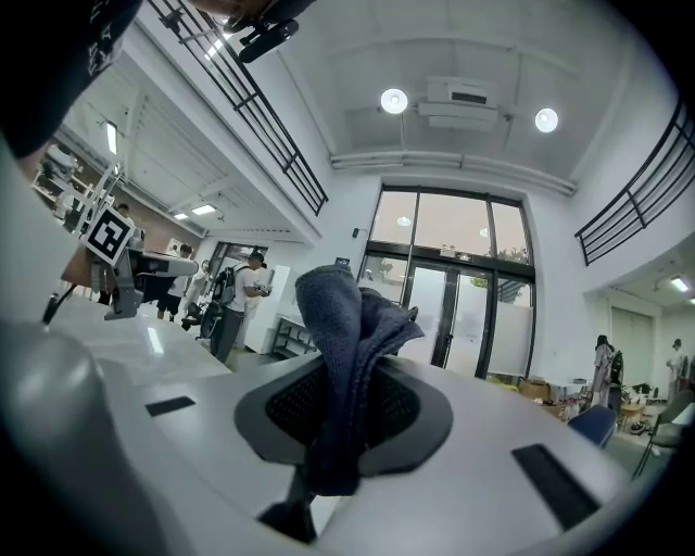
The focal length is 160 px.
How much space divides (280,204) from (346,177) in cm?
231.8

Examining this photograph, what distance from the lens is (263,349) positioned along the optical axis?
2.485m

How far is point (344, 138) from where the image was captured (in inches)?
146.79

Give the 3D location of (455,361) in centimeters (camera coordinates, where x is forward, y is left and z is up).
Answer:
(218.4, -172.7, -141.6)

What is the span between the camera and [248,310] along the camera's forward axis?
2.829m

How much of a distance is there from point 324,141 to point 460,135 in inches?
127.83

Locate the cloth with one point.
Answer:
[351,326]

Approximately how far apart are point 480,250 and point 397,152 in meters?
2.661

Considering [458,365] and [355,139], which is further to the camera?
[355,139]

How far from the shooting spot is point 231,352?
2.279 m

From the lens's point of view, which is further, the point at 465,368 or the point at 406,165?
the point at 406,165

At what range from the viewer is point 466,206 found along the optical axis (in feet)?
9.722

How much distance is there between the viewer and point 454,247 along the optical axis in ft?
9.099

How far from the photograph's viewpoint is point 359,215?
3.371m

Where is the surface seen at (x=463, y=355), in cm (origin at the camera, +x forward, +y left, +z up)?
(217.1, -185.3, -133.2)

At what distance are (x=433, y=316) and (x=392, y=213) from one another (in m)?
2.296

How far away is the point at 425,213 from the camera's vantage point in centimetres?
320.7
